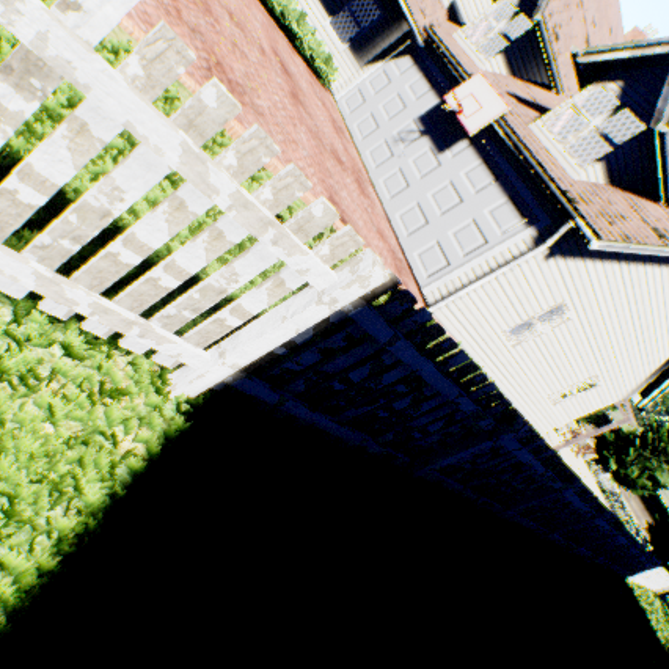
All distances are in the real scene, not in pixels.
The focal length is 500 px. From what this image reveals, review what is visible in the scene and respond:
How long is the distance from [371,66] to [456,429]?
1547cm

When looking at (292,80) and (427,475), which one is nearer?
(427,475)

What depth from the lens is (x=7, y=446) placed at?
1.76m

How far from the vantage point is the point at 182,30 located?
6.66 m

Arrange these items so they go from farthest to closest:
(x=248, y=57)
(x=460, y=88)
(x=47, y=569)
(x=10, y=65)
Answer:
(x=460, y=88)
(x=248, y=57)
(x=47, y=569)
(x=10, y=65)

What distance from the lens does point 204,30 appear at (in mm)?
7563

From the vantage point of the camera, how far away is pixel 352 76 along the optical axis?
16.8 m

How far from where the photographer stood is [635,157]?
11.1 metres

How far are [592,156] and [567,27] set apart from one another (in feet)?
19.1

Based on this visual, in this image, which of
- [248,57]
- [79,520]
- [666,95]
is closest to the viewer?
[79,520]

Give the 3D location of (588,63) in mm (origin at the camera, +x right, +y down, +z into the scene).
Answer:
(5617, -6043, 11561)

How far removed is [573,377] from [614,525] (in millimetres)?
6658

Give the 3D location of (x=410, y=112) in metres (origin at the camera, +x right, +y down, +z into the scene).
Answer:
(2.14, -6.37, 14.59)

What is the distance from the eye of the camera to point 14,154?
2646mm

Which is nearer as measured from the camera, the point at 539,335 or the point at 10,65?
the point at 10,65

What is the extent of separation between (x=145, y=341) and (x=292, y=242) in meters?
0.89

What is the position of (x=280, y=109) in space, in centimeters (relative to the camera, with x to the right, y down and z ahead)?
(-102, -415, 924)

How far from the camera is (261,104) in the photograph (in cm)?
821

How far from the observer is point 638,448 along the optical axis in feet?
133

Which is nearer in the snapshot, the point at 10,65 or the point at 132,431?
the point at 10,65

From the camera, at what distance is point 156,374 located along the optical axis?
2563 mm

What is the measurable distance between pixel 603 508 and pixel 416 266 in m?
6.36

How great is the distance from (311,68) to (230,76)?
9684 millimetres
